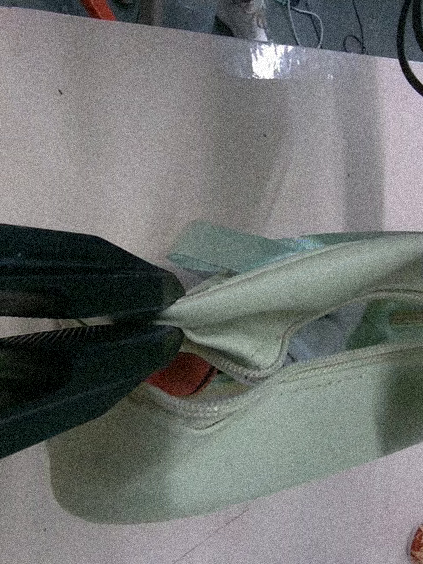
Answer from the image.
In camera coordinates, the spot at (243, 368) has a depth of 10 cm.
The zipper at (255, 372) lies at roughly 10 cm from the camera.
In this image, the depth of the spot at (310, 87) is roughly 30 cm.
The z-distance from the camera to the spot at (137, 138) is 22 cm.
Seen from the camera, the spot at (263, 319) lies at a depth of 10 cm.
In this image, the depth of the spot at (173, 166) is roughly 24 cm.
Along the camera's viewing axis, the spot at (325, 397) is 12 cm out.
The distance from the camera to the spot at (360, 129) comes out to 34 cm.
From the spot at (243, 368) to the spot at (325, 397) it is 4 cm.
